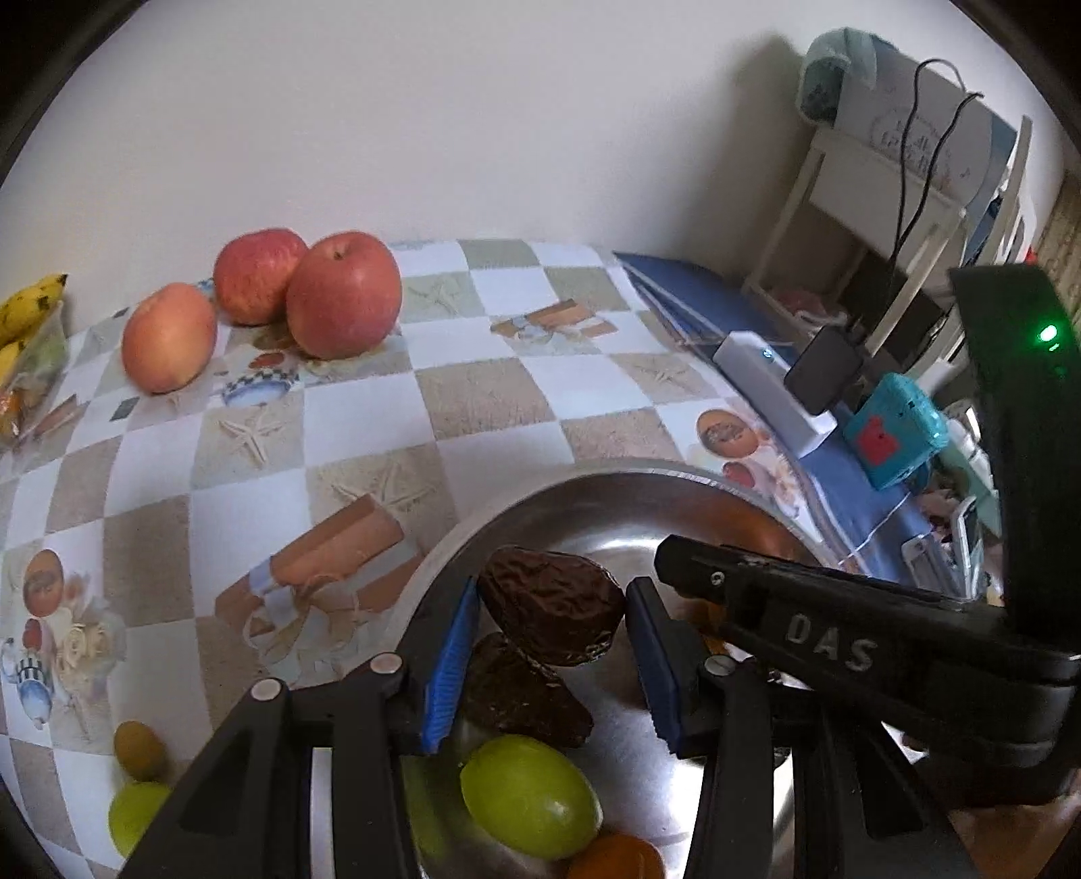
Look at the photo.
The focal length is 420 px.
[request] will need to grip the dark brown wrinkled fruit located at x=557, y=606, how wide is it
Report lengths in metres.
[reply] 0.04m
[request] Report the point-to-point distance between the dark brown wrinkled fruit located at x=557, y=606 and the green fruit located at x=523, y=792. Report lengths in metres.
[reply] 0.06m
